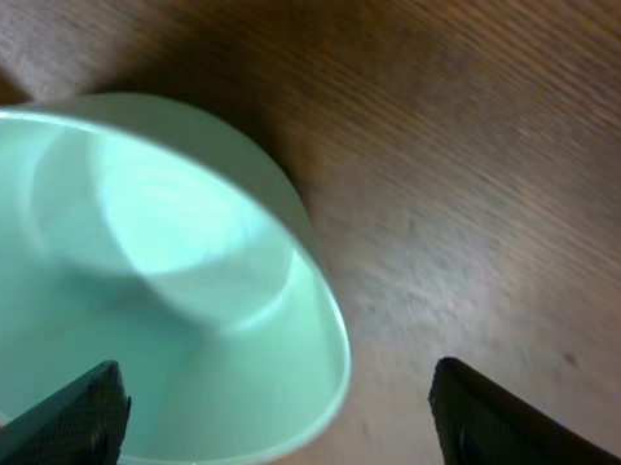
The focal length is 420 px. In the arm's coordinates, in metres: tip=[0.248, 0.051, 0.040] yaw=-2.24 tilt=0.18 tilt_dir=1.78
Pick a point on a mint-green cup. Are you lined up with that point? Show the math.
Mint-green cup: at (91, 238)
Going straight down, the gripper lands at: (298, 254)
Gap right in the picture ≈ -0.071 m
Gap up in the picture ≈ 0.000 m
Picture right, in the arm's axes = (cos(yaw), sin(yaw)) = (cos(-2.24), sin(-2.24)) = (-0.620, -0.784)
Picture up, in the arm's axes = (-sin(yaw), cos(yaw)) = (0.784, -0.620)
Move = gap right · picture right + gap up · picture up = -0.071 · (-0.620, -0.784) + 0.000 · (0.784, -0.620) = (0.044, 0.056) m
Target = tip + move = (0.248, 0.051) + (0.044, 0.056) = (0.292, 0.107) m
Length of the move = √(0.044² + 0.056²) = 0.071 m
Lined up (within 0.02 m)? 0.071 ≥ 0.02, so no
